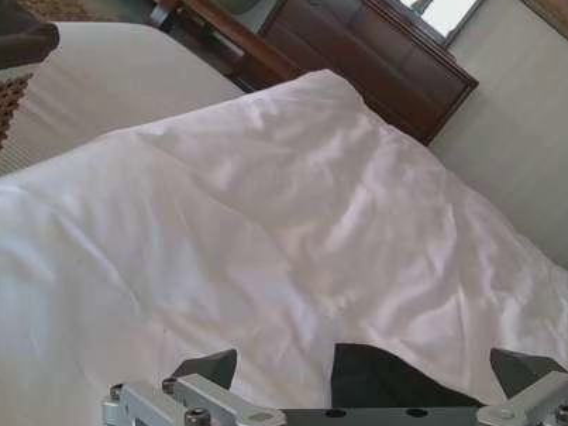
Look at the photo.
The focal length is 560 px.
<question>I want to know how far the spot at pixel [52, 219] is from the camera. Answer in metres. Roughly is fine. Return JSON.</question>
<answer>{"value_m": 0.38}</answer>
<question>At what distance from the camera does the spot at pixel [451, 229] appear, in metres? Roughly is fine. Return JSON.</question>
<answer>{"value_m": 1.07}</answer>
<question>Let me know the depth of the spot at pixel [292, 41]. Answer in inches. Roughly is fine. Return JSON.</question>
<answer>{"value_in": 121}</answer>
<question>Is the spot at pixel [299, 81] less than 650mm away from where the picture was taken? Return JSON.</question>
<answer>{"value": false}</answer>
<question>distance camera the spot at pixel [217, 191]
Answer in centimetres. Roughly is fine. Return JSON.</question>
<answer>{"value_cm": 59}</answer>
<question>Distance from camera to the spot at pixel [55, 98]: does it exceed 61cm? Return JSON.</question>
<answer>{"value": true}</answer>
